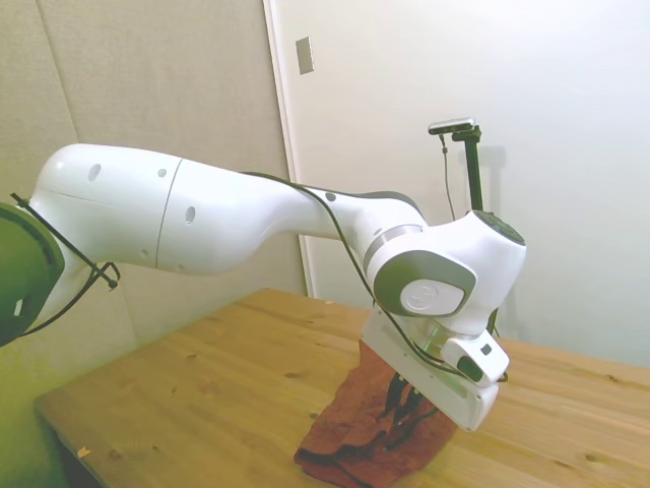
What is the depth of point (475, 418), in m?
0.48
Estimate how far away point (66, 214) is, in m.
0.33
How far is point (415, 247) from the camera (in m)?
0.41
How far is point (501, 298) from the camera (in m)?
0.45
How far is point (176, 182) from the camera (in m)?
0.34
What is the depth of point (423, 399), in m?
0.55
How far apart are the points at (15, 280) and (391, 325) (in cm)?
42.4
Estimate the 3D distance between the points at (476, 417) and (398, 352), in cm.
12.4
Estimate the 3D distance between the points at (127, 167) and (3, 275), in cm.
11.9
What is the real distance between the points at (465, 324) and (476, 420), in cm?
12.3
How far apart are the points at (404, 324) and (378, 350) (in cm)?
6.7
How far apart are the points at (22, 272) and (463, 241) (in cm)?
38.8
